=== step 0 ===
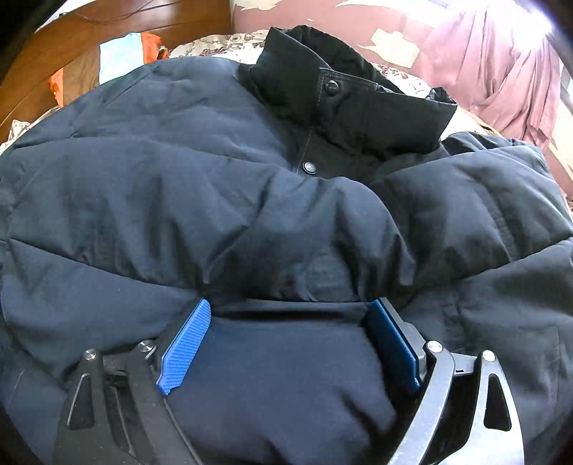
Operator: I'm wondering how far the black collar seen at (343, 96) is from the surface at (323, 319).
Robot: 16.0 centimetres
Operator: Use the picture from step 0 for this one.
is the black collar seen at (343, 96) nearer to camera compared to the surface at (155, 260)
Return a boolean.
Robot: false
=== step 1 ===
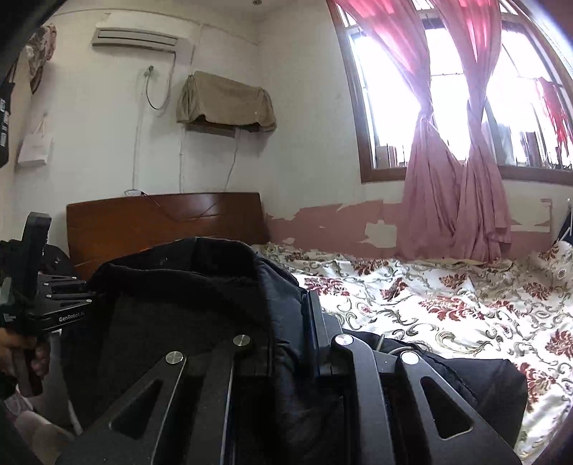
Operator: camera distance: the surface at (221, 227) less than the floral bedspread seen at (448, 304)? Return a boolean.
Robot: false
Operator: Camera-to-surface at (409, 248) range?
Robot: 110.4 centimetres
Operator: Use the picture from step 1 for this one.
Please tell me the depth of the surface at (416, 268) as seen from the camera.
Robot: 84.3 centimetres
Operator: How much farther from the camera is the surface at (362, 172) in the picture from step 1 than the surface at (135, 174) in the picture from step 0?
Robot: 118.8 centimetres
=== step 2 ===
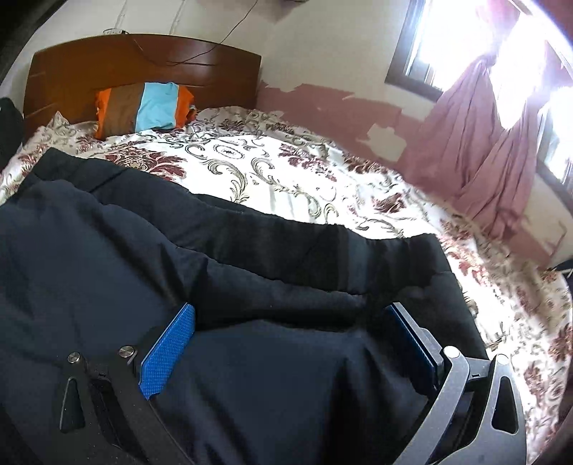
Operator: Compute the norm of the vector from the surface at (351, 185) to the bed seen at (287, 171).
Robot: 18.6 centimetres
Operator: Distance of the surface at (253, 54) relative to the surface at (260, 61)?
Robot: 9.2 centimetres
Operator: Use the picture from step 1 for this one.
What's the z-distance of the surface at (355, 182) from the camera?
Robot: 131.6 centimetres
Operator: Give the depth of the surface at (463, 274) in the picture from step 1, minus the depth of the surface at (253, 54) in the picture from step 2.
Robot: -36.0 centimetres
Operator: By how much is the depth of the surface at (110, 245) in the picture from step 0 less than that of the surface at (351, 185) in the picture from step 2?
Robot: 44.7 centimetres
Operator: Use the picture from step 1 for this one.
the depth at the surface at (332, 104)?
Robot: 131.5 centimetres
